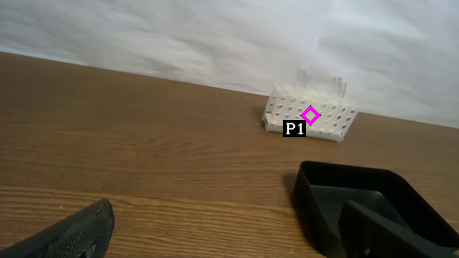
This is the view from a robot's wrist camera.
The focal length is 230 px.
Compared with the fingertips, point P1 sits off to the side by 15.3cm to the right.
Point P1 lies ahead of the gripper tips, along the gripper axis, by 38.3cm.
